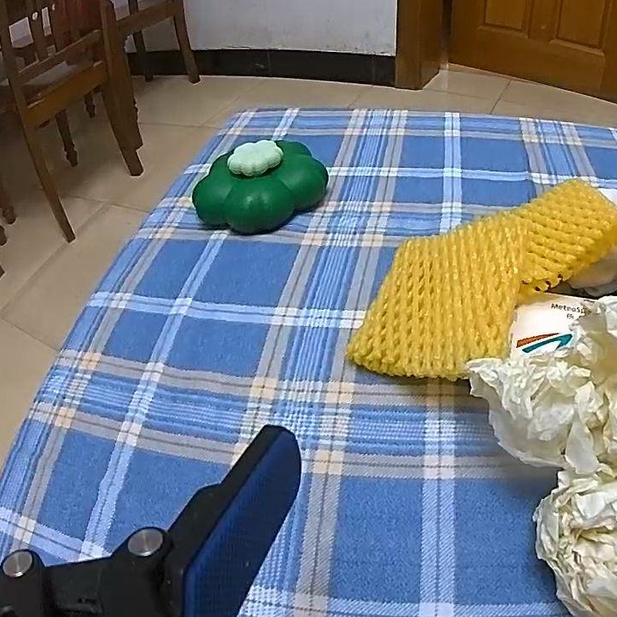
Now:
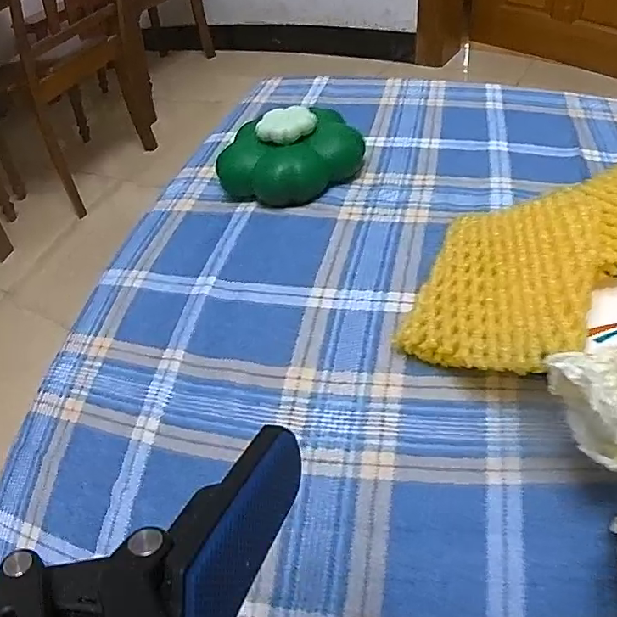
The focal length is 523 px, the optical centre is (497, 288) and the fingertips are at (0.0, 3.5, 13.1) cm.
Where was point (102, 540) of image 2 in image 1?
[90, 529]
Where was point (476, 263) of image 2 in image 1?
[418, 282]
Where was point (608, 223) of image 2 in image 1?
[538, 243]
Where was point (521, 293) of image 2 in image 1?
[452, 307]
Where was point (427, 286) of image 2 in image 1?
[375, 304]
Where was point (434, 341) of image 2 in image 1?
[379, 353]
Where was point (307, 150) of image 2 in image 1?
[274, 182]
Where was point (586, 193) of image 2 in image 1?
[520, 216]
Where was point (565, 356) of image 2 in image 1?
[483, 362]
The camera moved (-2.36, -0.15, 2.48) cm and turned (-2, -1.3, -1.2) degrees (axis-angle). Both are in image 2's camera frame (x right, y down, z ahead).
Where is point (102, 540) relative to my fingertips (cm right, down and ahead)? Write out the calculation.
In image 1: (90, 529)
Lens distortion: significant, but it mostly cancels in the depth
Corrected for the turn = (90, 529) rotated by (2, 1.3, 1.2) degrees = (110, 495)
Shift in y = 495 − 540 = -45 px
Pixels from centre = 495 − 288 = 207 px
Depth = (focal length × move down − pixels from centre × move ahead) ÷ shift = (523 × (-0.15) − 207 × 2.48) ÷ (-45) = (-78.45 − 513.36) ÷ (-45) = -591.81 ÷ (-45) = 13.2 cm
Right of the camera ≈ -14.4 cm
Down from the camera ≈ 9.1 cm
From the fingertips = (right, down, depth) − fingertips = (-14.4, 9.1, 13.2) − (0.0, 3.5, 13.1) = (-14.4, 5.6, 0.1) cm
Between the fingers? no
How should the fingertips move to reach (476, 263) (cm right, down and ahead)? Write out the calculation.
In image 1: (418, 282)
Lens distortion: small
Corrected for the turn = (418, 282) rotated by (2, 1.3, 1.2) degrees = (430, 262)
Shift in x = 430 − 476 = -46 px
Pixels from centre = 430 − 497 = -67 px
Depth = (focal length × move right − pixels from centre × move ahead) ÷ shift = (523 × (-2.36) − (-67) × 2.48) ÷ (-46) = (-1234.28 − (-166.16)) ÷ (-46) = -1068.12 ÷ (-46) = 23.2 cm
Right of the camera = (x − centre x) × depth ÷ focal length = (476 − 497) × 23.2 ÷ 523 = -0.9 cm
Down from the camera = (y − centre y) × depth ÷ focal length = (263 − 288) × 23.2 ÷ 523 = -1.1 cm
From the fingertips = (right, down, depth) − fingertips = (-0.9, -1.1, 23.2) − (0.0, 3.5, 13.1) = (-0.9, -4.6, 10.1) cm
Between the fingers? no
